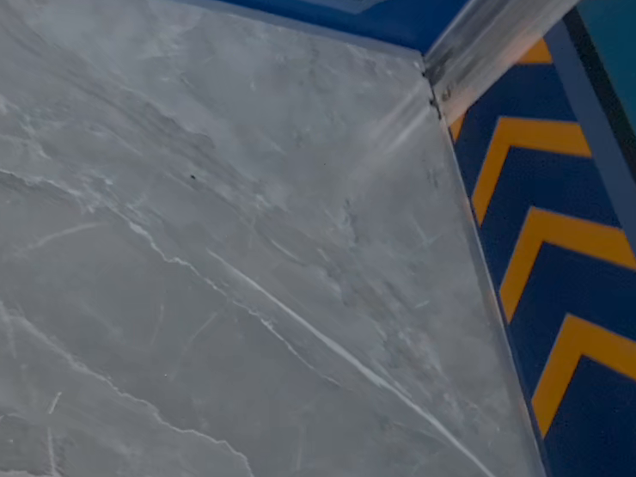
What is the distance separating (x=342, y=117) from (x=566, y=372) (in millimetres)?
216

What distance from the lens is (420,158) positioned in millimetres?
477

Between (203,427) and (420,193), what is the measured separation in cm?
23.9

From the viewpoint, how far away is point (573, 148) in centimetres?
48.9

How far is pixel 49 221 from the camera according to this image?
29.4 centimetres

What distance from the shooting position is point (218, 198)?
1.193 feet

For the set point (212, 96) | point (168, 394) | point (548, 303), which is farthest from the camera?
point (548, 303)

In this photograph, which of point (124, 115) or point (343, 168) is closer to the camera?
point (124, 115)

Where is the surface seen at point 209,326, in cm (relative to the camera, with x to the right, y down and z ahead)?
(-5.8, 4.4, 31.5)

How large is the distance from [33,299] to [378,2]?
15.00 inches

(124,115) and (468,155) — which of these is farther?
(468,155)

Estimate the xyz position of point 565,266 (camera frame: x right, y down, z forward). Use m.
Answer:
(0.153, 0.022, 0.470)

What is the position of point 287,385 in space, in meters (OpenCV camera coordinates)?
(-0.017, 0.075, 0.322)

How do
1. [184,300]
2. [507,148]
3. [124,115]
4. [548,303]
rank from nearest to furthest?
1. [184,300]
2. [124,115]
3. [548,303]
4. [507,148]

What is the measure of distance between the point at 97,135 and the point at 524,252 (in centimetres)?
31.9

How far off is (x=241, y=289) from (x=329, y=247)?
2.84 inches

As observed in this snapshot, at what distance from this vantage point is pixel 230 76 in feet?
1.392

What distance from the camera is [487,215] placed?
533 millimetres

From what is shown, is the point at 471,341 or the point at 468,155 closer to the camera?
the point at 471,341

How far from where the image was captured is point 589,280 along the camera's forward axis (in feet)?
1.495

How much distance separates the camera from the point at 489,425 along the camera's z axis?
0.382 m

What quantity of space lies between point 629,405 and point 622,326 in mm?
45

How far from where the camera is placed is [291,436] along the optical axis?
0.308 m
